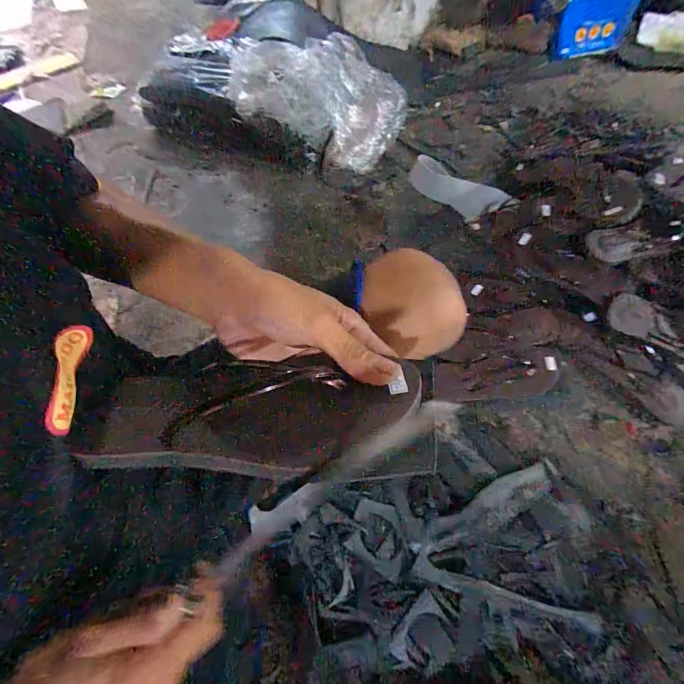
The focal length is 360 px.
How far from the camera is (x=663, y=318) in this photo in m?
0.634

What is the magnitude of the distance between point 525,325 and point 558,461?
0.779 ft

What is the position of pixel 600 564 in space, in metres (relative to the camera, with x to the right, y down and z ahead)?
(0.380, 0.328, 0.533)

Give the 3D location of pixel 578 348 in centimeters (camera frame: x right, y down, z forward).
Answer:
(42.5, 1.1, 65.2)

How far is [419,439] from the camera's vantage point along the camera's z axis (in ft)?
2.053

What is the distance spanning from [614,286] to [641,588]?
47.5cm

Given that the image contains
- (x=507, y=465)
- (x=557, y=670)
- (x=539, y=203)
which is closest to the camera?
(x=557, y=670)

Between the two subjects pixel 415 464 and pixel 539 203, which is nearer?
pixel 415 464

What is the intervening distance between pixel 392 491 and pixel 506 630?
0.231m

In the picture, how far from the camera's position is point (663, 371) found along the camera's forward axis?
64.2 centimetres

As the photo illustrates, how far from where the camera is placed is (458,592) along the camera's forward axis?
529 millimetres

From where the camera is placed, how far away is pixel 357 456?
608mm

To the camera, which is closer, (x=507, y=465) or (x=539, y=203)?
(x=507, y=465)

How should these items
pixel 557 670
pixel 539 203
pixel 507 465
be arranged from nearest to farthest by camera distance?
pixel 557 670, pixel 507 465, pixel 539 203

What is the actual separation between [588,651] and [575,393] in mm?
367

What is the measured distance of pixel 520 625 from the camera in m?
0.503

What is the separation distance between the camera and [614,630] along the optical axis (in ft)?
1.606

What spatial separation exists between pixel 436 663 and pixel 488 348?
47.3cm

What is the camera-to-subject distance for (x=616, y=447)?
0.621 meters

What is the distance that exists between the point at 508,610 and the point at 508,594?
0.060 ft

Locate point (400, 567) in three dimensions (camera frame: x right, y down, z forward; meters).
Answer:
(0.088, 0.340, 0.545)

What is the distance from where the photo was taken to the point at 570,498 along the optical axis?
57.8 centimetres

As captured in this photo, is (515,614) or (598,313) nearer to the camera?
(515,614)
